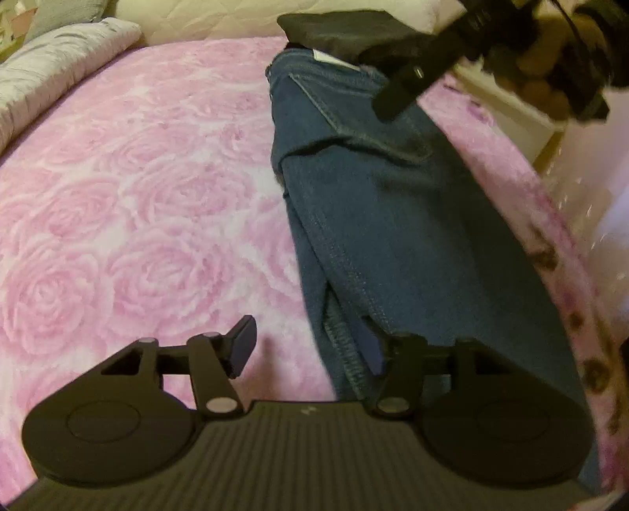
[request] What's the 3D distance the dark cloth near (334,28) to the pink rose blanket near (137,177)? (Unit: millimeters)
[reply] 523 millimeters
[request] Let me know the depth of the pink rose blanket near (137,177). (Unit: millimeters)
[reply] 268 millimeters
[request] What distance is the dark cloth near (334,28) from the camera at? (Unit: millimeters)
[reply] 493 millimeters
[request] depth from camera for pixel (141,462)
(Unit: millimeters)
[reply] 39 millimeters
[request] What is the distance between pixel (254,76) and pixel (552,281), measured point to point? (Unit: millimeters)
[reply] 547 millimeters
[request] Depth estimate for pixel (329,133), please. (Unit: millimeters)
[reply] 249 millimeters
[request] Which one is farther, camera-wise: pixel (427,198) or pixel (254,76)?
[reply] pixel (254,76)
